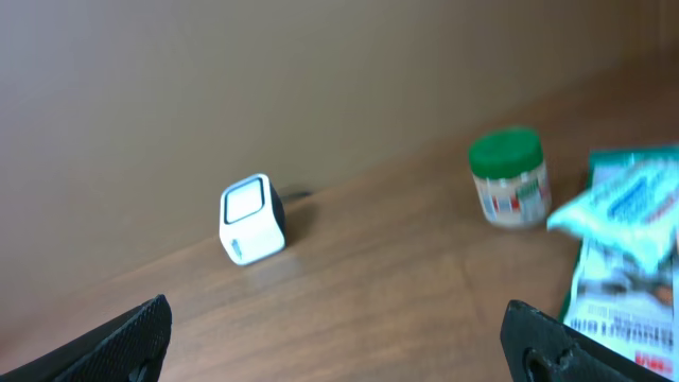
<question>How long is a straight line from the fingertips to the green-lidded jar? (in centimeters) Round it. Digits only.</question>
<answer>28</answer>
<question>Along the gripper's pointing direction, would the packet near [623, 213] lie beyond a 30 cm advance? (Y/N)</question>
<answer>N.</answer>
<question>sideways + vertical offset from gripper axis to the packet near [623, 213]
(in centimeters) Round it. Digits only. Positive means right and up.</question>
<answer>22, -6</answer>
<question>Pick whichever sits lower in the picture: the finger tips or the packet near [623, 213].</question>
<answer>The finger tips.</answer>
